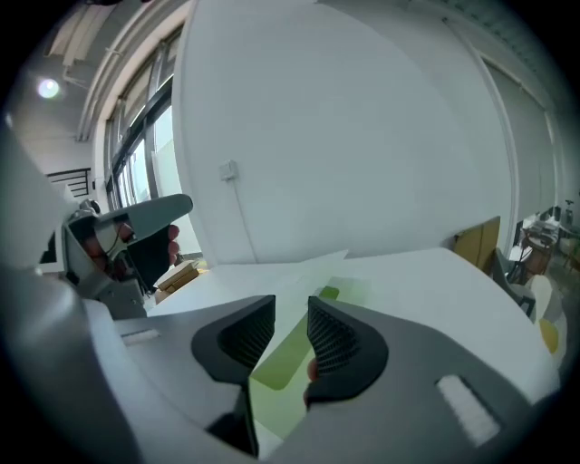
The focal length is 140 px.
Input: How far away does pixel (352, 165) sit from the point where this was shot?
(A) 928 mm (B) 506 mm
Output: (B) 506 mm
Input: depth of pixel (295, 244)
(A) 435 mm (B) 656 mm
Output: (B) 656 mm
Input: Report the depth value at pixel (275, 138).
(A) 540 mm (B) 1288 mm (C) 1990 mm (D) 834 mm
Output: (A) 540 mm
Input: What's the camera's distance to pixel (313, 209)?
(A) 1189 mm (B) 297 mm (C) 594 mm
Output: (C) 594 mm
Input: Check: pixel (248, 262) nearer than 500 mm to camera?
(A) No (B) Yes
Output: (A) No
